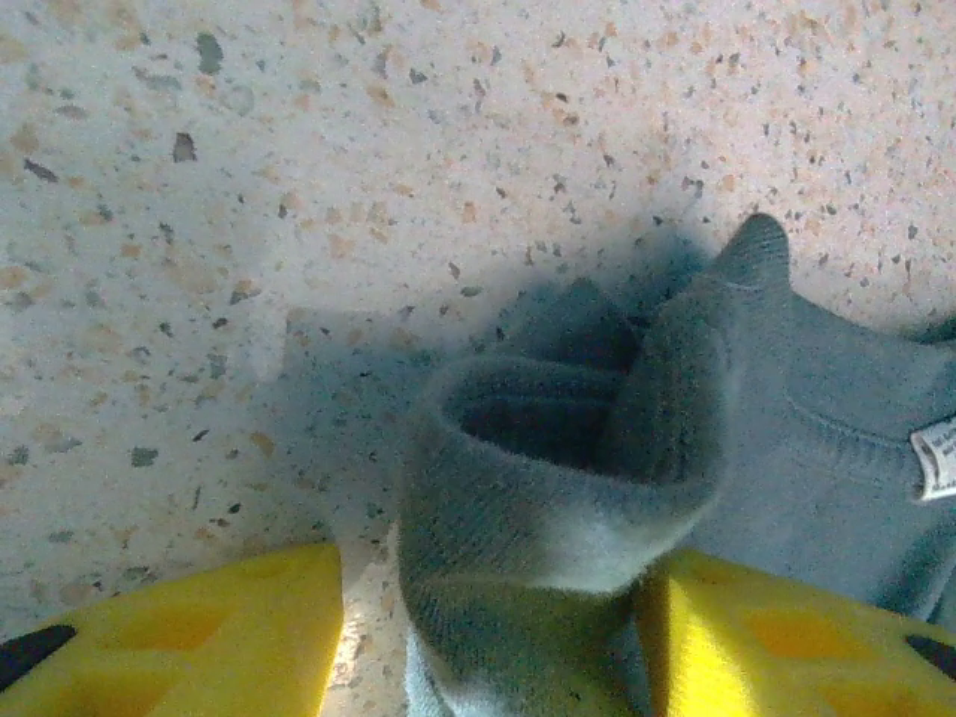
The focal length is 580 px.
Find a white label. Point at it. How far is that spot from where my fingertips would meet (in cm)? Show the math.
Where the fingertips would meet: pixel (485, 571), depth ≈ 9.3 cm
White label: pixel (934, 441), depth ≈ 13.5 cm
Ahead = object depth − fingertip depth = 13.5 − 9.3 = 4.2 cm
Right of the fingertips ≈ 10.6 cm
Down from the fingertips ≈ -1.5 cm
Straight-line distance = √(ahead² + right² + down²) = √(4.2² + 10.6² + (-1.5)²) = 11.5 cm
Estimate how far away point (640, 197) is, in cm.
10.7
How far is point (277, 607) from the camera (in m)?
0.07
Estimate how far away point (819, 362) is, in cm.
12.5
